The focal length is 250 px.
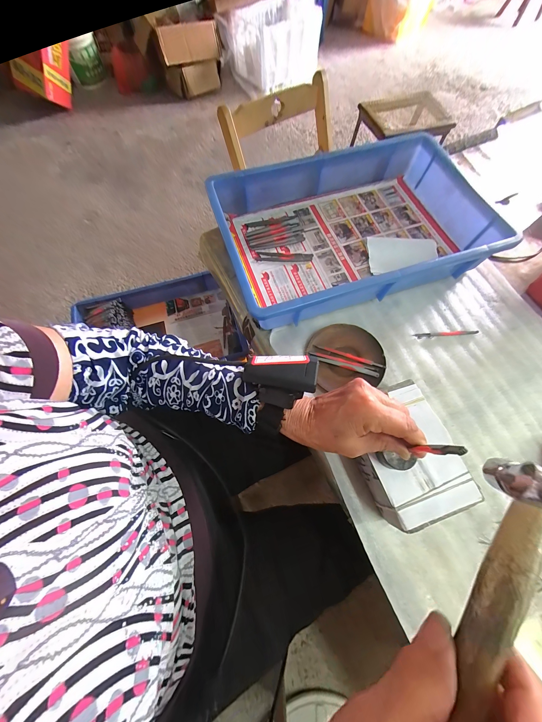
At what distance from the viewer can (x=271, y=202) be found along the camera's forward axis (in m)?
0.483

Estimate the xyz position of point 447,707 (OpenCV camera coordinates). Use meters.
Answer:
(0.073, 0.144, 0.103)

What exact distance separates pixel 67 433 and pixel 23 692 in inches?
5.06

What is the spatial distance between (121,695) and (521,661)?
215 mm

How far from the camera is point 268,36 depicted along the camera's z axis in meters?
1.484

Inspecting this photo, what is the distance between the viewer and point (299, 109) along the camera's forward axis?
711mm

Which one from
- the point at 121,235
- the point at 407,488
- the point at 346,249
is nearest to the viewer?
the point at 407,488

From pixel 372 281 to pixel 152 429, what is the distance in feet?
1.198

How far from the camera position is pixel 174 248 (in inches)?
44.23

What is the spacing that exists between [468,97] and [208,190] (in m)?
2.245

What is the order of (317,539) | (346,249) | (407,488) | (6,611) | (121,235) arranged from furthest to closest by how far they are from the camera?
1. (121,235)
2. (346,249)
3. (317,539)
4. (407,488)
5. (6,611)

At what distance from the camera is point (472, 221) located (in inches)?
16.54

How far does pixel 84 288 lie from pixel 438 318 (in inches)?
54.08

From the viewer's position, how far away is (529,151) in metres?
0.586

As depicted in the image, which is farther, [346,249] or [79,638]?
[346,249]

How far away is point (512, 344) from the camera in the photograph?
0.387 m

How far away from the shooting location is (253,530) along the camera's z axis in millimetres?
385

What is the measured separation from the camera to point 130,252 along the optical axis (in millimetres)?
1169

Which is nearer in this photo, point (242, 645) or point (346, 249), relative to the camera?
point (242, 645)

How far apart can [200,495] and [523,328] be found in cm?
56.2

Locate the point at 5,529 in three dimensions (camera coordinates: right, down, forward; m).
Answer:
(-0.147, 0.094, 0.137)

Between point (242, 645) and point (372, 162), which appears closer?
point (242, 645)

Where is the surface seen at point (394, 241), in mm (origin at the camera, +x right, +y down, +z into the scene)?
(228, -221, 454)
